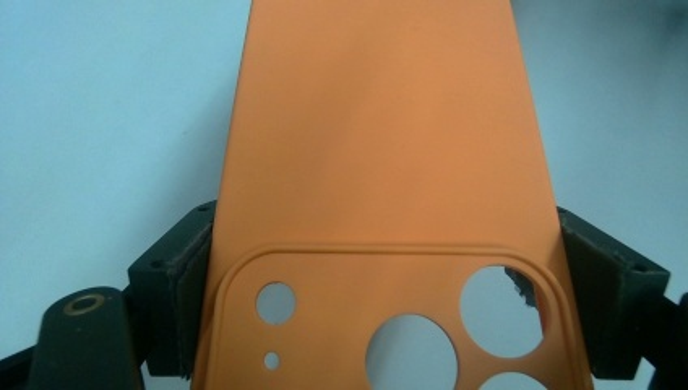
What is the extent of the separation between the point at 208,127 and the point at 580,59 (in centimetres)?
23.1

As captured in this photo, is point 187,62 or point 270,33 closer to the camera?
point 270,33

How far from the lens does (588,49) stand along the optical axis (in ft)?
0.747

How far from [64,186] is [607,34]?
333 millimetres

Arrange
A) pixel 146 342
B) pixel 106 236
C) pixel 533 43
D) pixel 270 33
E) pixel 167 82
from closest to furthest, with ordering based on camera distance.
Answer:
1. pixel 146 342
2. pixel 270 33
3. pixel 106 236
4. pixel 167 82
5. pixel 533 43

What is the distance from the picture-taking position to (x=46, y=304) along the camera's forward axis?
0.476 feet

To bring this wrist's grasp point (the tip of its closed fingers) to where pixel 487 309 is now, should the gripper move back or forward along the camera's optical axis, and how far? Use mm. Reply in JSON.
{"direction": "forward", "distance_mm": 45}

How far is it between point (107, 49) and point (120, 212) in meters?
0.102

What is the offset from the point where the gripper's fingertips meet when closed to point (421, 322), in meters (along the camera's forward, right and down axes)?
(0.041, 0.024, 0.048)

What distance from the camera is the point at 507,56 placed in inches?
3.40

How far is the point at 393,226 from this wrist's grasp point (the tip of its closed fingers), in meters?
0.043

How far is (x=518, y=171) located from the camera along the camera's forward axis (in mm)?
75

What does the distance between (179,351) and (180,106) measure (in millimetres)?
159

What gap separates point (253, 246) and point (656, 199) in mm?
221

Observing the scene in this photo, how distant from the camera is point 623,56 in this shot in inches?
8.96

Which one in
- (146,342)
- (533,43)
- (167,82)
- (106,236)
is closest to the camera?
(146,342)

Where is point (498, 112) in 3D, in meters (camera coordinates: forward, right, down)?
(0.080, 0.035, -0.019)

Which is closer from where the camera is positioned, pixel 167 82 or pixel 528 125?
pixel 528 125

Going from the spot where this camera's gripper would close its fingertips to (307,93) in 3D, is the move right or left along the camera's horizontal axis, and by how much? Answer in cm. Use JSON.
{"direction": "left", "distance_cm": 1.8}

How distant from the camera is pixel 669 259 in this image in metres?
0.175

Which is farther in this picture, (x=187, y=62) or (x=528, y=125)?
(x=187, y=62)

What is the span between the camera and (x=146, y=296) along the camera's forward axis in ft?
0.197

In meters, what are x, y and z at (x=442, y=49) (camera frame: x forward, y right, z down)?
(0.087, 0.024, -0.036)

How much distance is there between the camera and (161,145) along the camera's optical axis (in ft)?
0.583

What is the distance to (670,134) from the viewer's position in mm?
206

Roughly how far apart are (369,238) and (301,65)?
0.045 m

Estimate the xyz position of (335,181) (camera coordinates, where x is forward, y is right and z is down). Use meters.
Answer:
(0.073, -0.002, -0.003)
